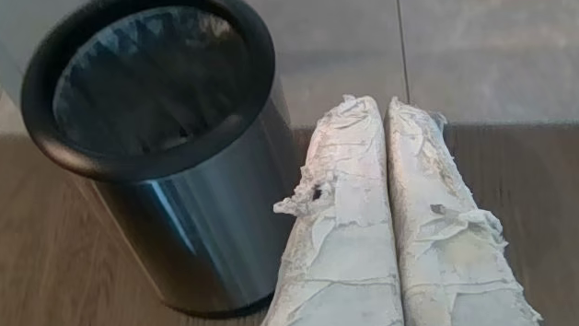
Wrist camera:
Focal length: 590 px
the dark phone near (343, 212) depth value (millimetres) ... not in this picture
the bin near (198, 227) distance from viewpoint (millimetres) ... 528
